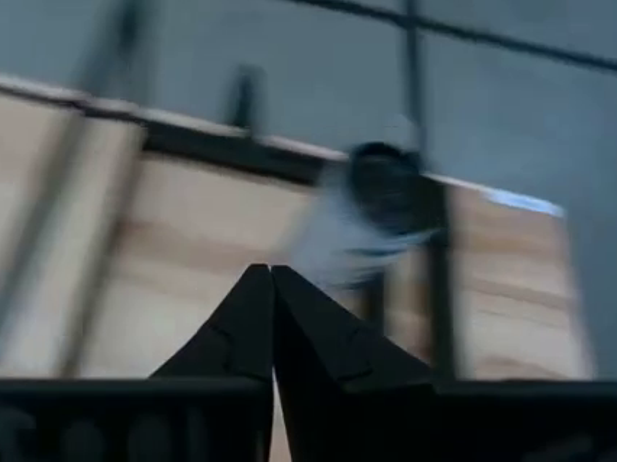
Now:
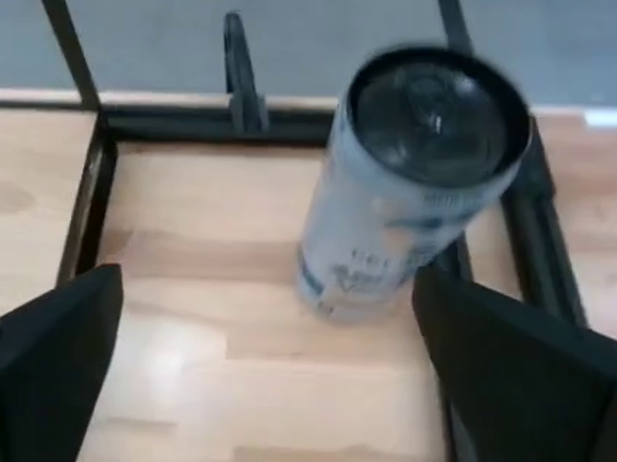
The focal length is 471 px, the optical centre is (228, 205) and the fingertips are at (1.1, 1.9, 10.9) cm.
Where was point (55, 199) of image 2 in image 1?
[100, 190]
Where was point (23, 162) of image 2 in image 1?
[77, 156]
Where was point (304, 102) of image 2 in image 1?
[300, 146]
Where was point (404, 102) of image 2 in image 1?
[381, 177]
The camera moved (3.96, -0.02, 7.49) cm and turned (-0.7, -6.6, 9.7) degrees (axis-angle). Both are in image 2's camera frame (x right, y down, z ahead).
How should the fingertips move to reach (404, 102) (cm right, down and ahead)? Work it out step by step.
Match in image 1: (381, 177)
Lens distortion: small
Corrected for the turn = (381, 177) rotated by (0.7, 6.6, -9.7) degrees = (436, 139)
Shift in y = 139 − 102 = 37 px
Pixels from centre = 139 − 205 = -66 px
Depth = (focal length × move down − pixels from centre × move ahead) / shift = (471 × (-0.02) − (-66) × 7.49) / 37 = (-9.42 − (-494.34)) / 37 = 484.92 / 37 = 13.1 cm
Right of the camera = (x − centre x) × depth / focal length = (404 − 228) × 13.1 / 471 = 4.9 cm
Down from the camera = (y − centre y) × depth / focal length = (102 − 205) × 13.1 / 471 = -2.9 cm
From the fingertips = (right, down, depth) − fingertips = (4.9, -2.9, 13.1) − (1.1, 1.9, 10.9) = (3.8, -4.8, 2.2) cm
Between the fingers? no
